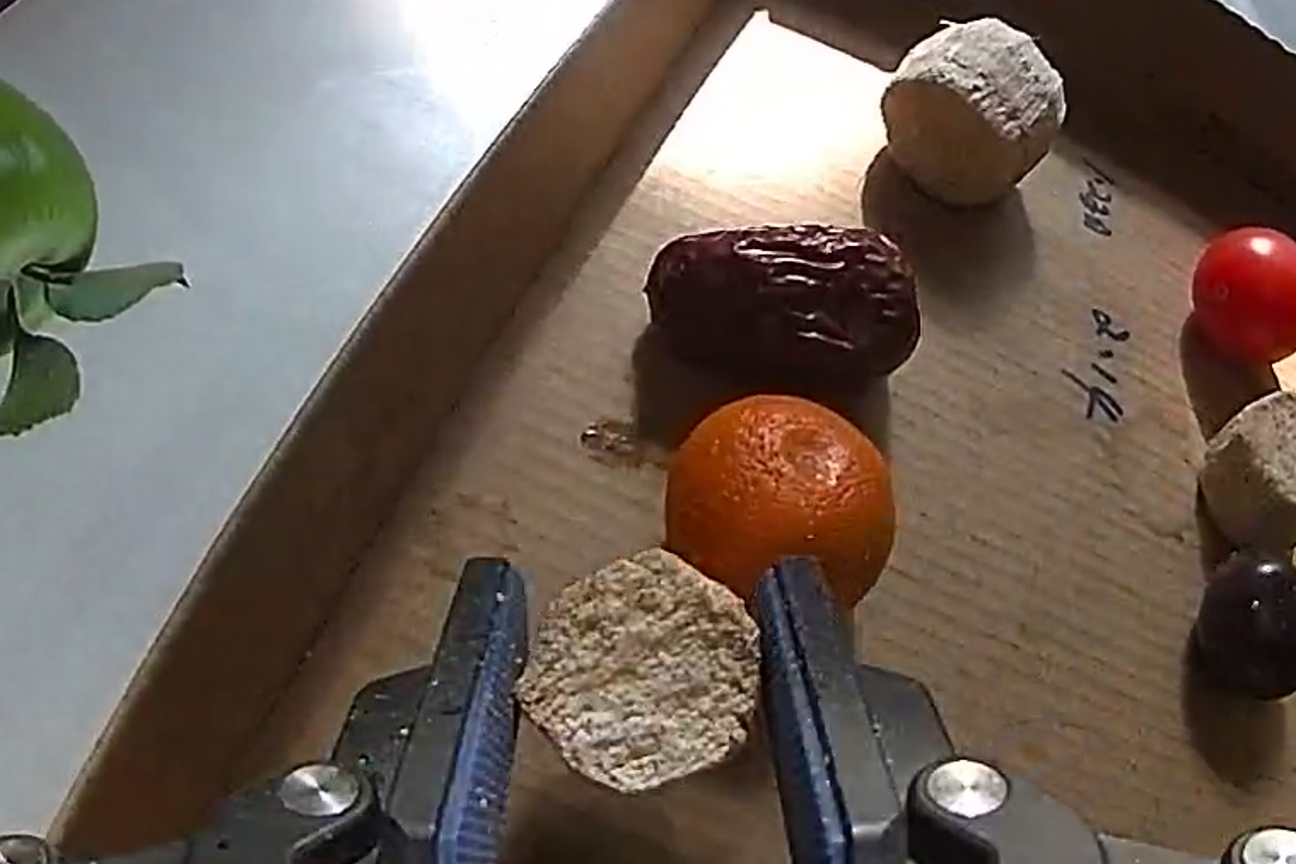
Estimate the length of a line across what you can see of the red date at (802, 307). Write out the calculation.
Real span ≈ 4.3 cm
Opposite edges: (649, 307), (917, 307)
Span in the image = 917 − 649 = 268 px
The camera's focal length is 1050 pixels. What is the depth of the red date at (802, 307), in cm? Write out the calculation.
Distance from the camera = focal length × real span ÷ span in the image = 1050 × 4.3 ÷ 268 = 16.8 cm
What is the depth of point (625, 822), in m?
0.132
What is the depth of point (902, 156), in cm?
20.7
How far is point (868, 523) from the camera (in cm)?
14.0
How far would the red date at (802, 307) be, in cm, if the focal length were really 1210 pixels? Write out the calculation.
Distance from the camera = focal length × real span ÷ span in the image = 1210 × 4.3 ÷ 268 = 19.4 cm
